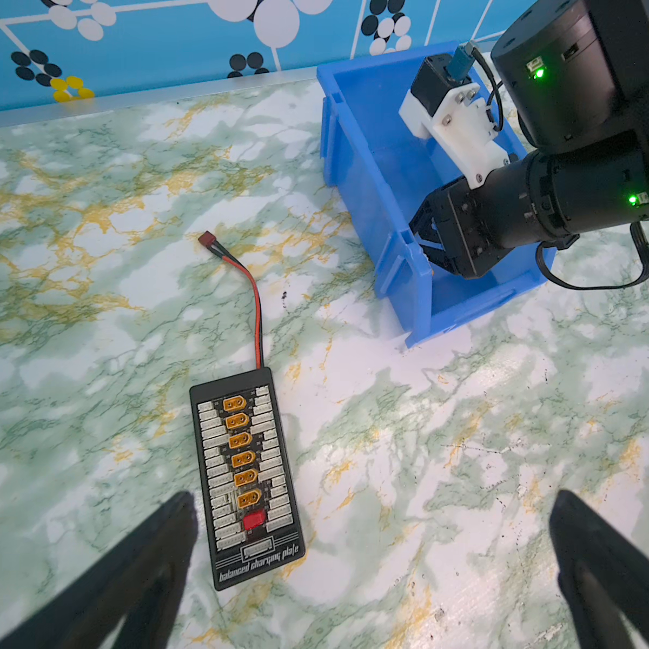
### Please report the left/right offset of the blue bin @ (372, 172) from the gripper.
Right: 0.008 meters.

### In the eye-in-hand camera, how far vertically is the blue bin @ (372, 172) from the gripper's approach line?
Up: 0.047 meters.

